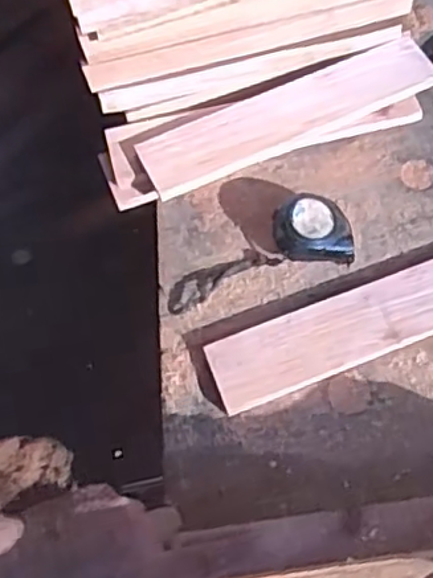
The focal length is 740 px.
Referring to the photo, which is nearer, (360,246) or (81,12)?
(81,12)

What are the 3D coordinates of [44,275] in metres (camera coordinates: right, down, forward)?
(-0.316, -0.028, 1.449)

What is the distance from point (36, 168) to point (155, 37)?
79.9 cm

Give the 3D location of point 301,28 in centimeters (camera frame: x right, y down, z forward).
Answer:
(7.9, -24.6, 68.2)

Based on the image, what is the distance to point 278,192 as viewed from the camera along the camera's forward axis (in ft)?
2.30

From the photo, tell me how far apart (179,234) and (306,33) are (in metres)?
0.23

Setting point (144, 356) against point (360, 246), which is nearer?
point (360, 246)

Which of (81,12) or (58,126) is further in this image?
(58,126)

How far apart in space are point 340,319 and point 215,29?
0.914ft

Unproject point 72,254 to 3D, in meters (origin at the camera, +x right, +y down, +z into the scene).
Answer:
(-0.266, -0.068, 1.447)

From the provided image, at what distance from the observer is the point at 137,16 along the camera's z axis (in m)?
0.59

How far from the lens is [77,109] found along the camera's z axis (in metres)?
1.37

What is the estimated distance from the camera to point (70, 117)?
137.0cm

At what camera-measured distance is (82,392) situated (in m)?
1.49

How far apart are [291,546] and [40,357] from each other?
1.04 meters

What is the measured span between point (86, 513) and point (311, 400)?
204 mm

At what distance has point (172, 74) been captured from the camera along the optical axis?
2.268ft

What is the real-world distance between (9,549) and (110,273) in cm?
101.0

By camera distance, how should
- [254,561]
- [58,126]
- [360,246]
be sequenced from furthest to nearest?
[58,126] > [360,246] > [254,561]

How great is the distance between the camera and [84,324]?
1.48 meters

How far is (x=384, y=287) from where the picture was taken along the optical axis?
0.64 metres

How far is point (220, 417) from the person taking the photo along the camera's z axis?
61.6cm

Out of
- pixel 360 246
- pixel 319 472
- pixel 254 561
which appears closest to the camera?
pixel 254 561
